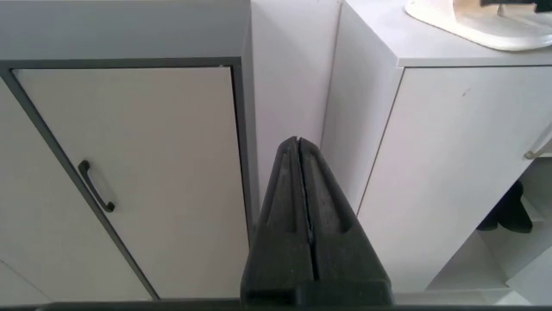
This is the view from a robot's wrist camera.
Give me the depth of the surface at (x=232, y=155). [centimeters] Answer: 37.1 cm, roughly.
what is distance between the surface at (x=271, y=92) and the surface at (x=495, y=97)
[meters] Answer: My estimate is 0.408 m.
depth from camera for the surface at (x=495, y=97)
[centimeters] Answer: It's about 32.7 cm away.
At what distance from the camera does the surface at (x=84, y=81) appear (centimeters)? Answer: 30.4 cm.
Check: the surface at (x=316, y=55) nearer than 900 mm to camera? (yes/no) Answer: yes
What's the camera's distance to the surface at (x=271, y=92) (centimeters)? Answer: Looks like 63.0 cm.
